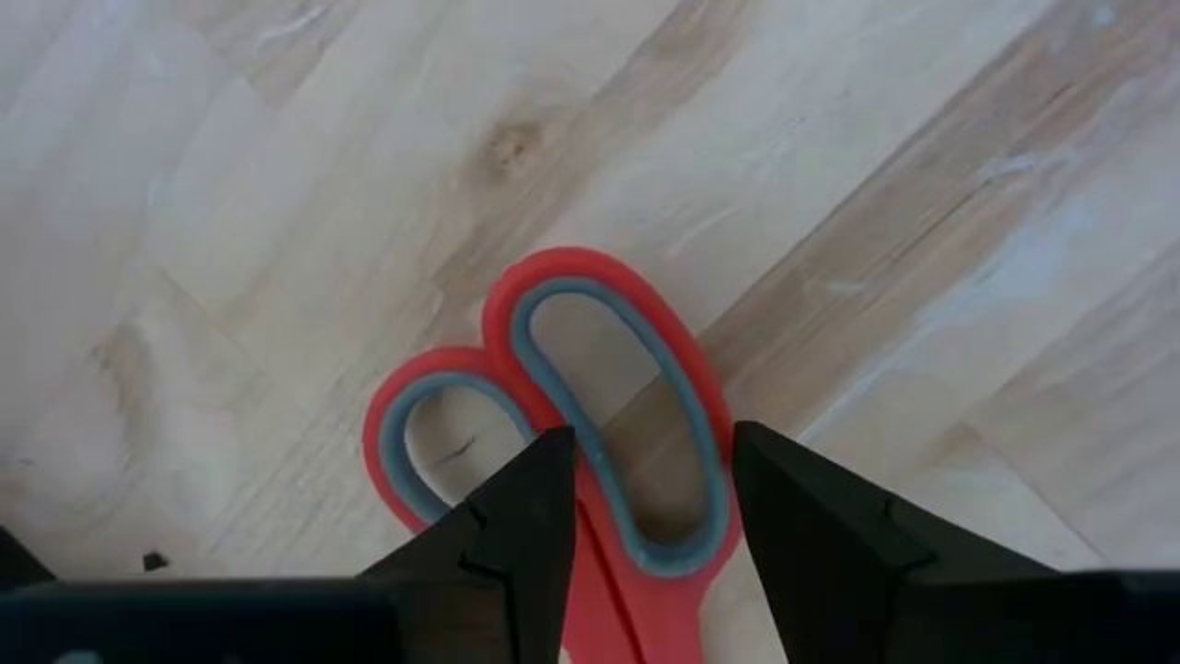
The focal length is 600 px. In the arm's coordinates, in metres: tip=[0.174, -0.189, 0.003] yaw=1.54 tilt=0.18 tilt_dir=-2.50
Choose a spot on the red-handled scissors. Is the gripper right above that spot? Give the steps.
Red-handled scissors: pixel (590, 425)
Going straight down, the gripper lands at: (652, 413)
Offset right in the picture ≈ -0.013 m
Offset up in the picture ≈ -0.002 m
Picture right, in the arm's axes = (cos(yaw), sin(yaw)) = (cos(1.54), sin(1.54)) = (0.031, 1.000)
Picture up, in the arm's axes = (-sin(yaw), cos(yaw)) = (-1.000, 0.031)
Move = offset right × picture right + offset up × picture up = -0.013 × (0.031, 1.000) + (-0.002) × (-1.000, 0.031) = (0.002, -0.013) m
Target = tip + move = (0.174, -0.189) + (0.002, -0.013) = (0.176, -0.202) m
Length of the move = √(0.002² + (-0.013)²) = 0.013 m
Lined up (within 0.02 m)? 0.013 < 0.02, so yes
